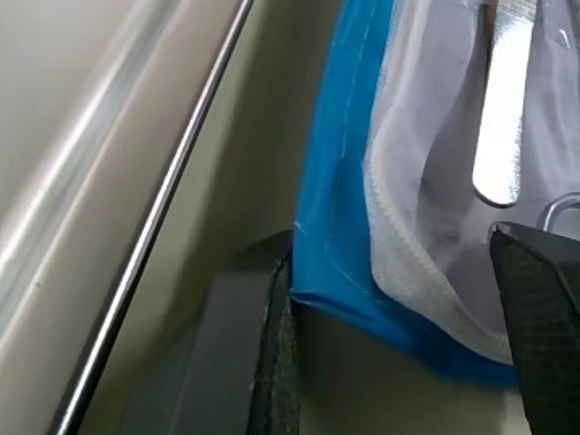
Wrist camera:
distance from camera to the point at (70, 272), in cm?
That's 8.0 centimeters.
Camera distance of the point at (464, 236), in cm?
It's 10.0 centimeters away.
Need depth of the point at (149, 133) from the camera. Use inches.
Around 3.7 inches.
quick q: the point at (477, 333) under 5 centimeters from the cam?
No.
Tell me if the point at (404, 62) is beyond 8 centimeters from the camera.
Yes.
